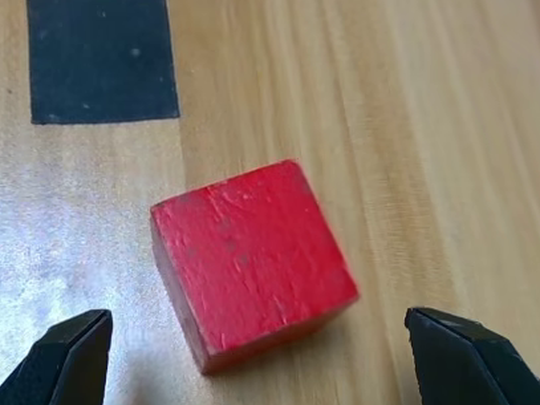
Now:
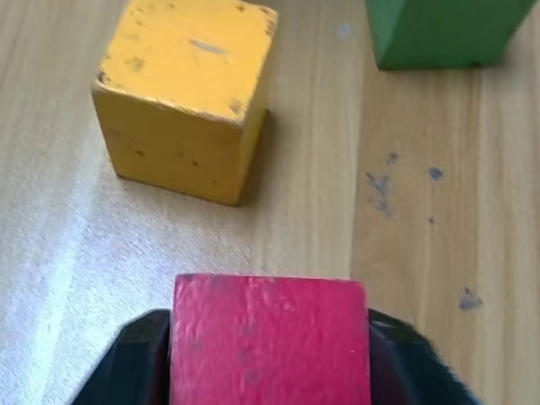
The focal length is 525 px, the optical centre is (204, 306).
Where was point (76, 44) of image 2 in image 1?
out of view
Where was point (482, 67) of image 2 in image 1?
out of view
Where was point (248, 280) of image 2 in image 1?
moved
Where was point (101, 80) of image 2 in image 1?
out of view
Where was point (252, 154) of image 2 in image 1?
out of view
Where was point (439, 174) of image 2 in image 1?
out of view
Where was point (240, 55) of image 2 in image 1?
out of view
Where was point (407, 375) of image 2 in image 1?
on the gripper
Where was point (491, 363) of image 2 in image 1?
[279, 10]
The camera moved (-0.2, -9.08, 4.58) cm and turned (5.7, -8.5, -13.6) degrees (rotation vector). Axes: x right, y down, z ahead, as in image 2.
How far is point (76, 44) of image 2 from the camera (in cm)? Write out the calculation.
Same point in image 1: out of view, so can't triangulate
Depth by eye ≈ 17.8 cm
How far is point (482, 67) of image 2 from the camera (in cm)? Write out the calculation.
Same point in image 1: out of view, so can't triangulate
Depth by eye ≈ 17.6 cm
